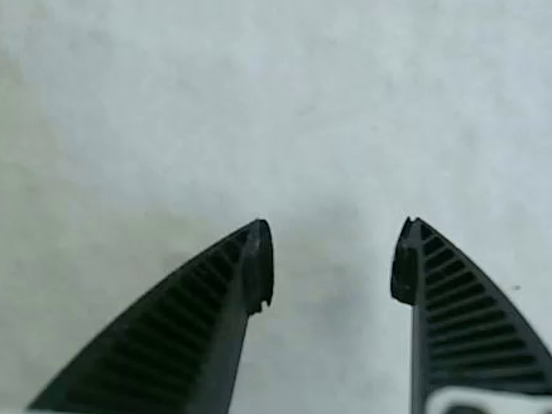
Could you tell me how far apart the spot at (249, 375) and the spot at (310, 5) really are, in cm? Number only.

12.9

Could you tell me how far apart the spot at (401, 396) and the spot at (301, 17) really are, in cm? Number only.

13.6

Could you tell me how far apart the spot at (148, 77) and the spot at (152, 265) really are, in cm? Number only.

6.4

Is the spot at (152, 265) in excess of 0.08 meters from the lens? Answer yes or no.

Yes.

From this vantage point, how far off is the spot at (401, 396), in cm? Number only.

19.2

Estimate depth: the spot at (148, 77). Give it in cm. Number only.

19.8

